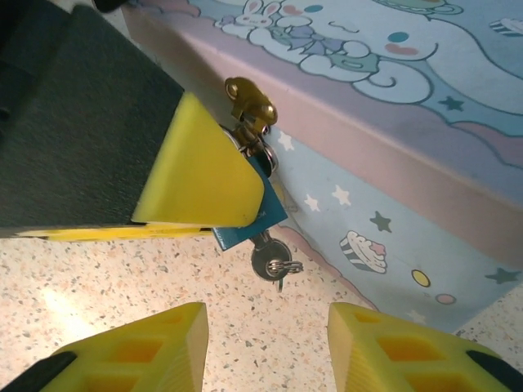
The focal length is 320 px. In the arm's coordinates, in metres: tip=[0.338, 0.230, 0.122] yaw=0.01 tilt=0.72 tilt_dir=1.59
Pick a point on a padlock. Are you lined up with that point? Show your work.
Padlock: pixel (245, 227)
Spot straight below the gripper: (268, 299)
Error right in the image ≈ -0.007 m
Error up in the image ≈ 0.027 m
Image right, in the arm's axes = (cos(yaw), sin(yaw)) = (cos(0.01), sin(0.01)) = (1.000, 0.010)
Image up, in the arm's axes = (-sin(yaw), cos(yaw)) = (-0.010, 1.000)
Move = error right × image right + error up × image up = -0.007 × (1.000, 0.010) + 0.027 × (-0.010, 1.000) = (-0.007, 0.027) m
Goal = tip + move = (0.338, 0.230) + (-0.007, 0.027) = (0.331, 0.257) m
Length of the move = √((-0.007)² + 0.027²) = 0.028 m
Lined up (within 0.02 m)? 0.028 ≥ 0.02, so no
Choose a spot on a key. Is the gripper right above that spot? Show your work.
Key: pixel (272, 263)
Spot straight below the gripper: (268, 299)
Error right in the image ≈ 0.001 m
Error up in the image ≈ 0.016 m
Image right, in the arm's axes = (cos(yaw), sin(yaw)) = (cos(0.01), sin(0.01)) = (1.000, 0.010)
Image up, in the arm's axes = (-sin(yaw), cos(yaw)) = (-0.010, 1.000)
Move = error right × image right + error up × image up = 0.001 × (1.000, 0.010) + 0.016 × (-0.010, 1.000) = (0.001, 0.016) m
Goal = tip + move = (0.338, 0.230) + (0.001, 0.016) = (0.339, 0.246) m
Length of the move = √(0.001² + 0.016²) = 0.016 m
Lined up (within 0.02 m)? 0.016 < 0.02, so yes
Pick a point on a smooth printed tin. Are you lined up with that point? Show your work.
Smooth printed tin: pixel (392, 139)
Spot straight below the gripper: (268, 299)
Error right in the image ≈ 0.028 m
Error up in the image ≈ 0.041 m
Image right, in the arm's axes = (cos(yaw), sin(yaw)) = (cos(0.01), sin(0.01)) = (1.000, 0.010)
Image up, in the arm's axes = (-sin(yaw), cos(yaw)) = (-0.010, 1.000)
Move = error right × image right + error up × image up = 0.028 × (1.000, 0.010) + 0.041 × (-0.010, 1.000) = (0.028, 0.041) m
Goal = tip + move = (0.338, 0.230) + (0.028, 0.041) = (0.366, 0.271) m
Length of the move = √(0.028² + 0.041²) = 0.050 m
Lined up (within 0.02 m)? 0.050 ≥ 0.02, so no
